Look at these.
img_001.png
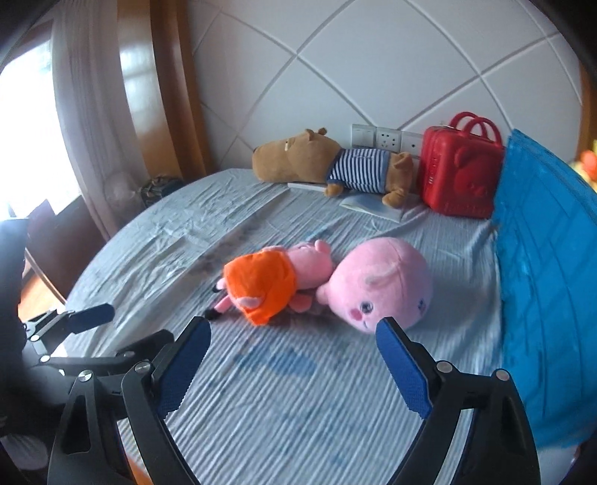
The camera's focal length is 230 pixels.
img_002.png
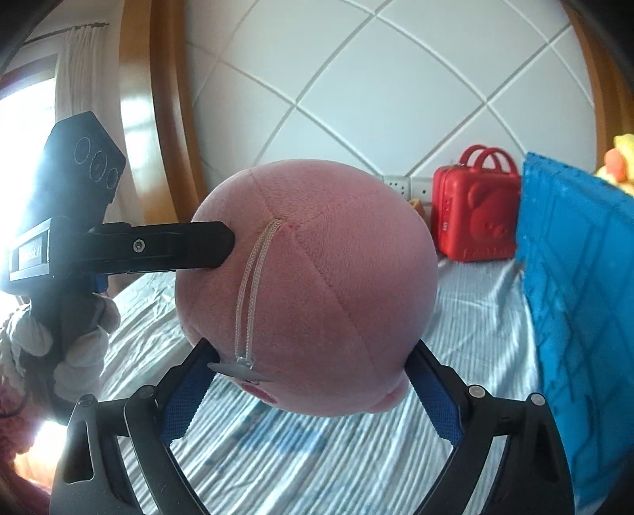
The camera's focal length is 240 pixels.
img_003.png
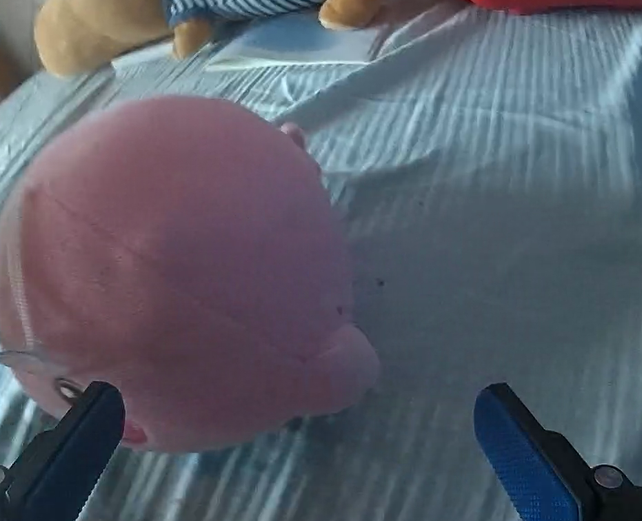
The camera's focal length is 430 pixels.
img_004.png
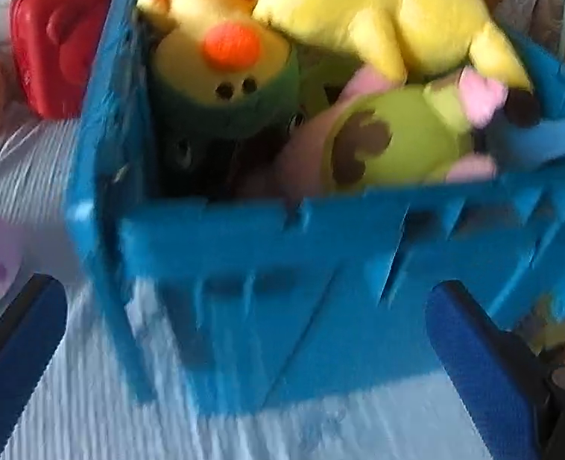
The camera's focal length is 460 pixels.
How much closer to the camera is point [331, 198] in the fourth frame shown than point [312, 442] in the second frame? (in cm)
5.2
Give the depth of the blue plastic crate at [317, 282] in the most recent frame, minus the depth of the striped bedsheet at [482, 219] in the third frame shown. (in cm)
3.6
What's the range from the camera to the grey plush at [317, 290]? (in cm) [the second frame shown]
8.6
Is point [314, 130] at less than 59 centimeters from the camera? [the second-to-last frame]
yes
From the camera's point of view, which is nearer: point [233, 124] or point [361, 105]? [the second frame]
point [361, 105]
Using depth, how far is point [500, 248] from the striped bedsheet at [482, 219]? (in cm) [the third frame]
2.0
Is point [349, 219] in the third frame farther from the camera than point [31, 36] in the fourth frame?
no
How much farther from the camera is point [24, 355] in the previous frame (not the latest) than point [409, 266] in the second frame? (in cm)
2.1
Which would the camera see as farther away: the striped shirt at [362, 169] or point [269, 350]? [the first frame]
striped shirt at [362, 169]
